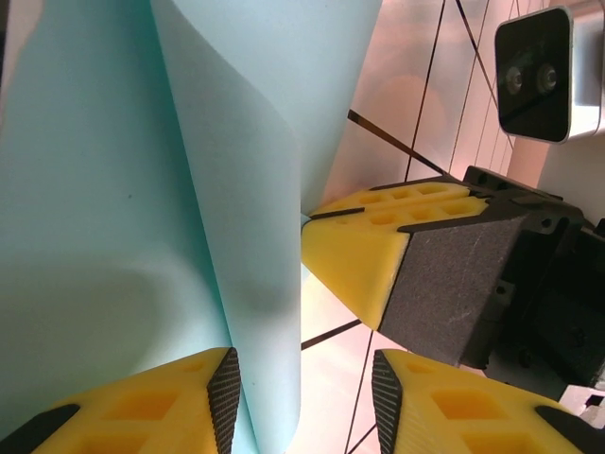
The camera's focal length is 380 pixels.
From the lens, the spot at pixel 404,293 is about 0.12 metres away.
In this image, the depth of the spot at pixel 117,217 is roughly 0.08 metres.
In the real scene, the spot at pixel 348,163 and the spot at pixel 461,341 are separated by 0.08 metres, point to point.
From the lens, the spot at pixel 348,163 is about 0.16 metres away.
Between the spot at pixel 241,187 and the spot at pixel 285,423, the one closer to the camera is the spot at pixel 241,187.
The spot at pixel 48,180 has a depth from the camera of 0.07 metres.
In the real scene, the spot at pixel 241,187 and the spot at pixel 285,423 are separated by 0.10 metres, point to point.
